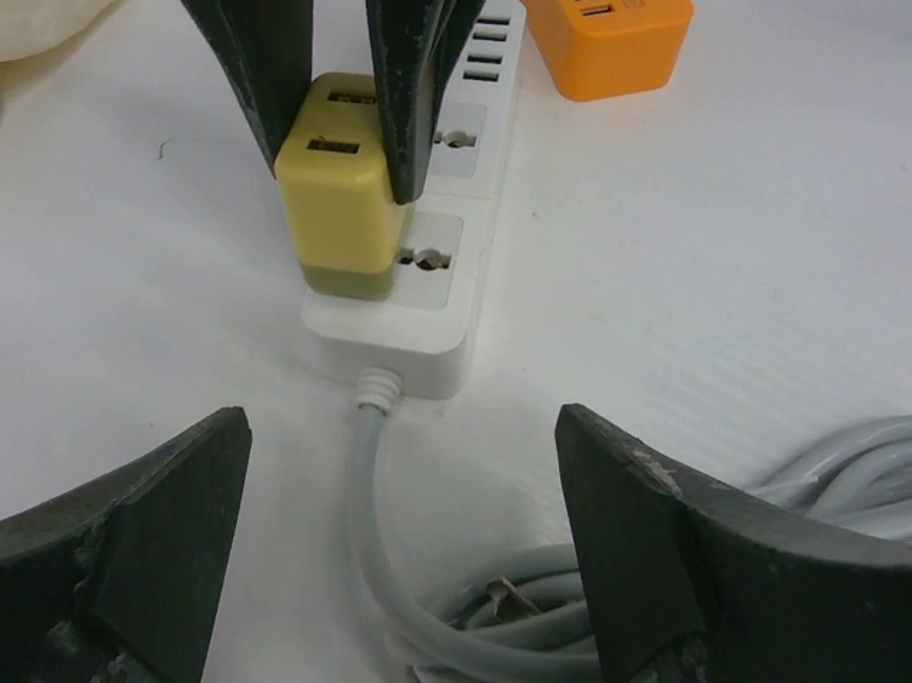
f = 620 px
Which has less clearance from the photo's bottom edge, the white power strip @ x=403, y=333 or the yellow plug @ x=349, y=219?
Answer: the white power strip
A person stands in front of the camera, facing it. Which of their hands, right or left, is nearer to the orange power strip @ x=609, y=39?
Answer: left
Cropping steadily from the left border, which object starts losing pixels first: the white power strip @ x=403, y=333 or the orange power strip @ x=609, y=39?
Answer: the white power strip
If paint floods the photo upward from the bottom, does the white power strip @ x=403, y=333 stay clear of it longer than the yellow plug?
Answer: no
